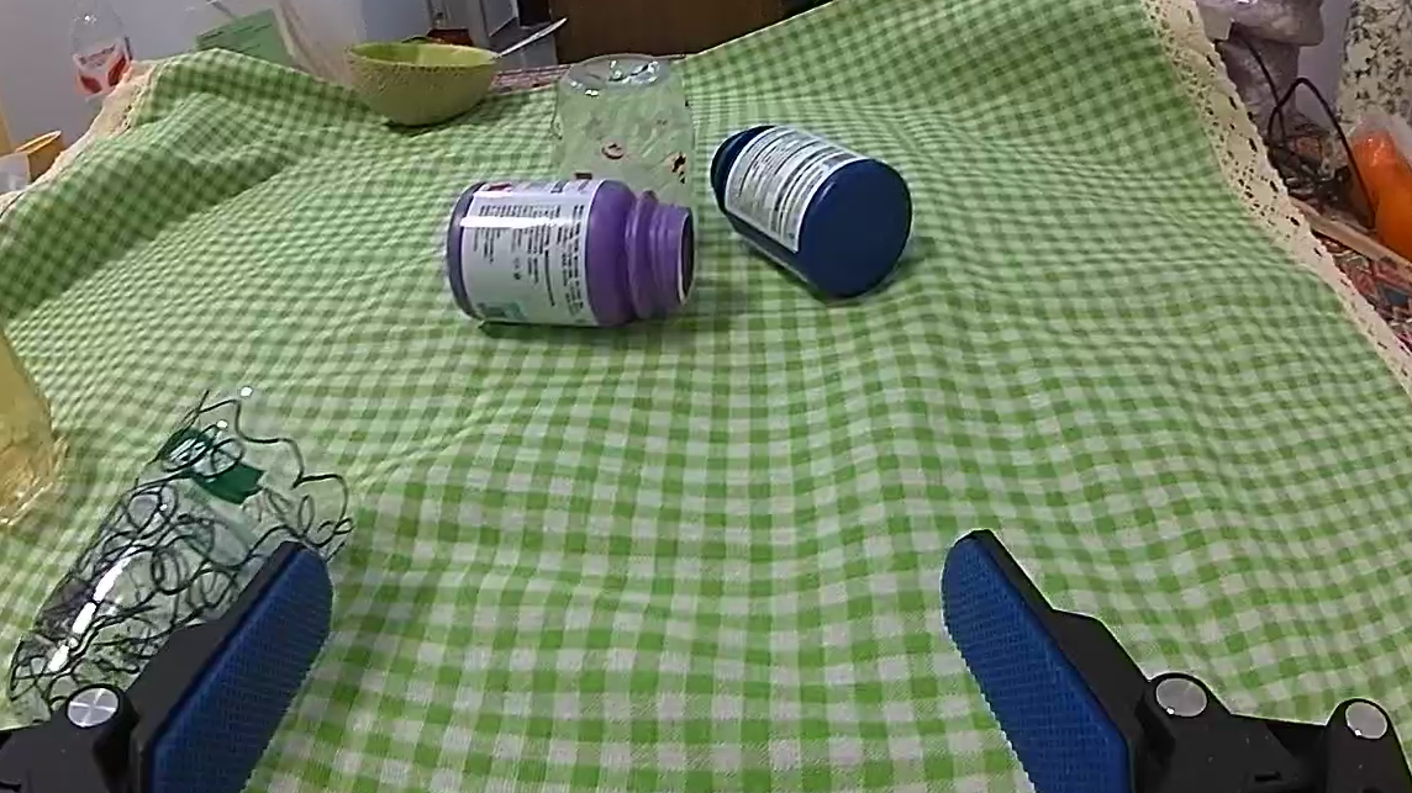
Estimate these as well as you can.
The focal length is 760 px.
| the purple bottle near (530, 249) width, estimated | 0.06 m |
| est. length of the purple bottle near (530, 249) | 0.10 m |
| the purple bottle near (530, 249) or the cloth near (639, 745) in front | The cloth |
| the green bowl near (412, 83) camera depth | 0.57 m |
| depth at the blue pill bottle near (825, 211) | 0.31 m |
